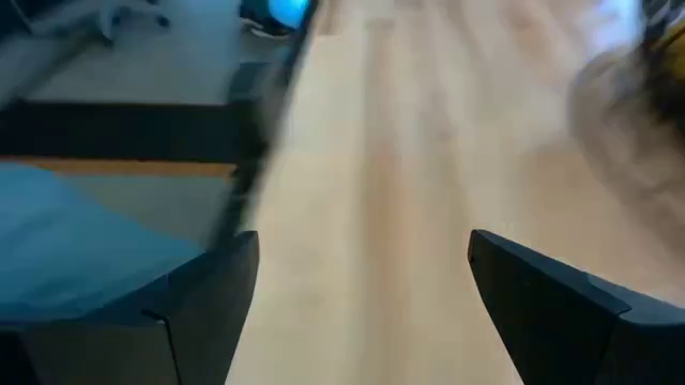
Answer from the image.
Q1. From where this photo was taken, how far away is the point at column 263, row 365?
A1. 17.1cm

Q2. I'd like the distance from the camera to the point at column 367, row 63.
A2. 37.1cm

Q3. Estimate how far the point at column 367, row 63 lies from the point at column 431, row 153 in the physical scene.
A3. 15.0cm

